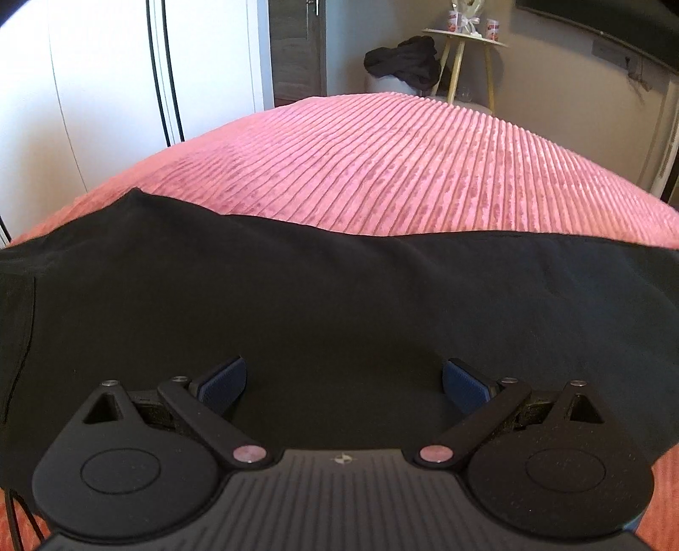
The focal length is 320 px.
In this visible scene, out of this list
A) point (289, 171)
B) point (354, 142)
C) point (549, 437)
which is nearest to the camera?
point (549, 437)

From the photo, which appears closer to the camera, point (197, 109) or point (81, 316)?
point (81, 316)

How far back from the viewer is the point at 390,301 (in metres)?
0.171

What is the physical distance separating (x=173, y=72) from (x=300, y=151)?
103.1 cm

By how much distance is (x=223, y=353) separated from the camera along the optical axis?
0.479ft

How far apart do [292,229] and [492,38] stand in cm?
167.3

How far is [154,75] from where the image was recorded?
817 millimetres

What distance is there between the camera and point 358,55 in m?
1.916

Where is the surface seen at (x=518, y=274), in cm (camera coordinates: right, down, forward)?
(11.6, -0.8, 18.7)

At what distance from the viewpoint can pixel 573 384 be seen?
0.081m

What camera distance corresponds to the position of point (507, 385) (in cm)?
9.3

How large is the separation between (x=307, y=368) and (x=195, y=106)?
4.332ft

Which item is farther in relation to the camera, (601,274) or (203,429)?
(601,274)

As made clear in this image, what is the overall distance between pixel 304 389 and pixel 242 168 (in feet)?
0.875

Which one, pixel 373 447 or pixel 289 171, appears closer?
pixel 373 447

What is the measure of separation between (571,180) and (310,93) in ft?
8.736

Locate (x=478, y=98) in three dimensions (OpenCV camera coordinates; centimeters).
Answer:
(82.5, -113.6, 154.7)

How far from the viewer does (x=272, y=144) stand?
0.367 m

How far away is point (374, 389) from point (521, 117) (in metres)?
1.977

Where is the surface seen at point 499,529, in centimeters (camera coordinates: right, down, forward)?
(2.7, 4.1, 3.7)

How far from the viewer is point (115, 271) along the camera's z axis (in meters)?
0.187

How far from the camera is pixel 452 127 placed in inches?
16.94

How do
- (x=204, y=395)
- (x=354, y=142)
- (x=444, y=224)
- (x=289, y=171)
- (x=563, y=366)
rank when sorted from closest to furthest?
(x=204, y=395) < (x=563, y=366) < (x=444, y=224) < (x=289, y=171) < (x=354, y=142)
